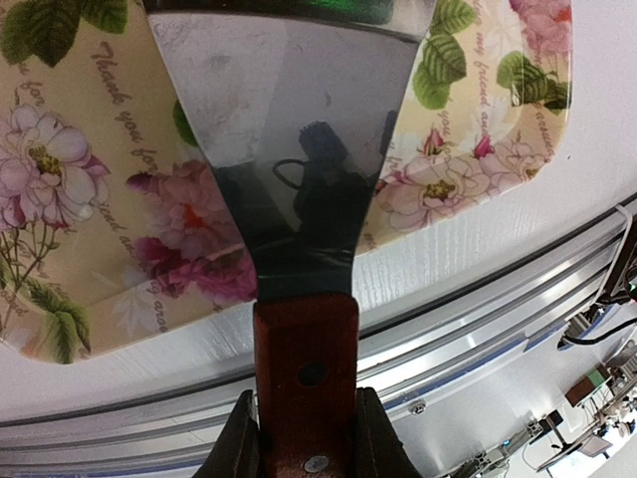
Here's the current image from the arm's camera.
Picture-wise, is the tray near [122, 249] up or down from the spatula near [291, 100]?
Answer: down
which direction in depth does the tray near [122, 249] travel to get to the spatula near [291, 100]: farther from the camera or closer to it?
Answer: closer
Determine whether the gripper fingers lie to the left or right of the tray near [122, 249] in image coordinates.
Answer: right
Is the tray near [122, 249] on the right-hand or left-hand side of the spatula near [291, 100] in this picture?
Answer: left
